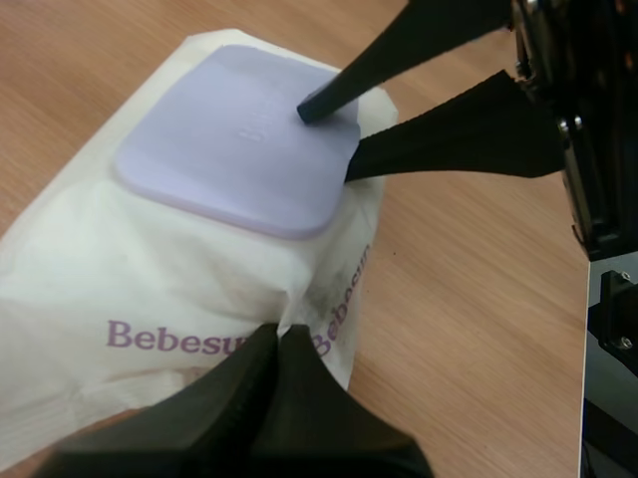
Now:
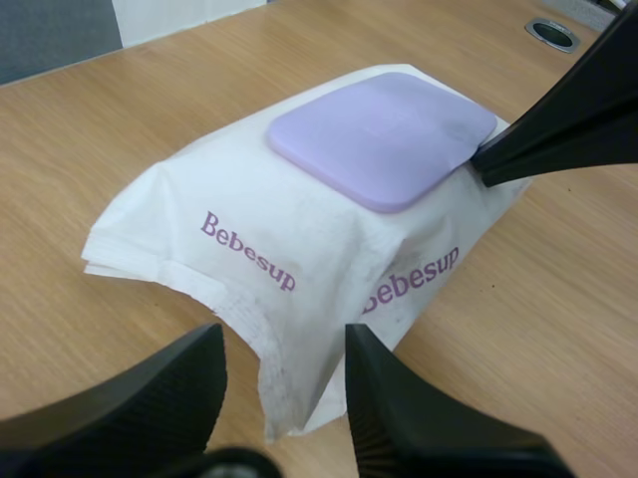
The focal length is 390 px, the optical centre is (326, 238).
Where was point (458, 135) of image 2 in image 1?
hidden
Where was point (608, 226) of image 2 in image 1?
[502, 197]
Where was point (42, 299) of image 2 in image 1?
out of view
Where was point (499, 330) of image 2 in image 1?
[400, 296]
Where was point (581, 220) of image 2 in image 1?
[479, 192]
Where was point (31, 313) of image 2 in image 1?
out of view
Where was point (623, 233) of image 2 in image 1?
[515, 204]
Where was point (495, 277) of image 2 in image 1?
[397, 245]
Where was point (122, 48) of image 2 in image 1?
out of view
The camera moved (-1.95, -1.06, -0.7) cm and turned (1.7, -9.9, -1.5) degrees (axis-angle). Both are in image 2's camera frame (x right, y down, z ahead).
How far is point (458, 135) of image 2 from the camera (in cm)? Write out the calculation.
Match in image 1: hidden, so can't triangulate
Depth: about 15.5 cm
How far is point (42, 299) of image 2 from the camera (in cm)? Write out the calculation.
Match in image 1: out of view, so can't triangulate
Depth: about 17.0 cm
